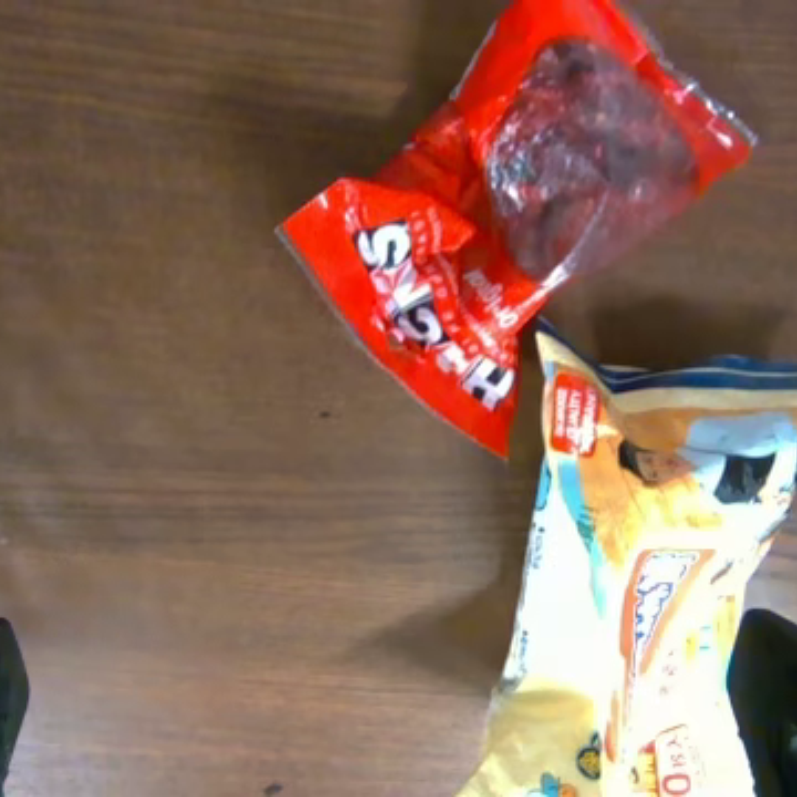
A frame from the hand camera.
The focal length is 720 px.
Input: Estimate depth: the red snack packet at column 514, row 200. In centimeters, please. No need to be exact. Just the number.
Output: 25
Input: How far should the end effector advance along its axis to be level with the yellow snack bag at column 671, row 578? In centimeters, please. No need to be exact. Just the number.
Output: 13
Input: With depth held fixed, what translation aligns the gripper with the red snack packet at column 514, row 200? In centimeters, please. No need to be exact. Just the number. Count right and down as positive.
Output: (+5, -2)
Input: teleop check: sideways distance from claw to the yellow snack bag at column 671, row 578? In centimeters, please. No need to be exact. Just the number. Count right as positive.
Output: +10
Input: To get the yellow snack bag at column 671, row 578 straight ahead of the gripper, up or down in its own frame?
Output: down
